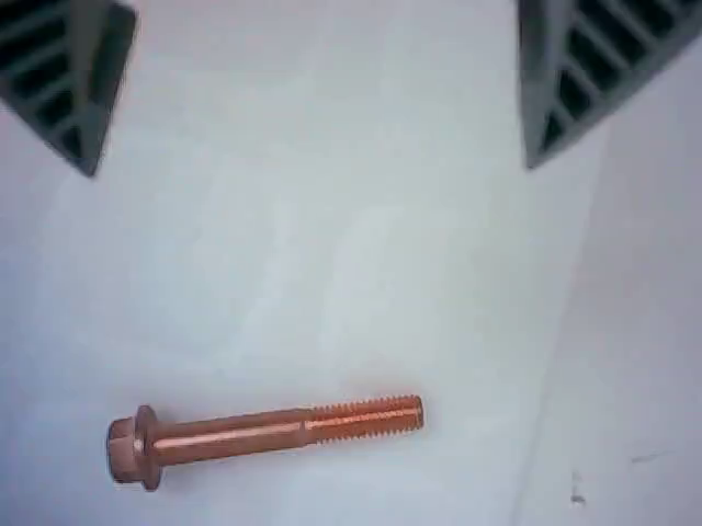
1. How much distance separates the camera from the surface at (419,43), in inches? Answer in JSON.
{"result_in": 11.6}
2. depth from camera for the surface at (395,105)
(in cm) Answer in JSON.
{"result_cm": 28.8}
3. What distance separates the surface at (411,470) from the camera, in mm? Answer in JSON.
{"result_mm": 242}
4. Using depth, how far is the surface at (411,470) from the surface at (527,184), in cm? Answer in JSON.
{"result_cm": 16.1}
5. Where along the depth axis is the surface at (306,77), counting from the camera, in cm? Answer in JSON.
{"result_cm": 29.6}
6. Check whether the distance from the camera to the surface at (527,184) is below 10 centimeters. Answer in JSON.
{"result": false}
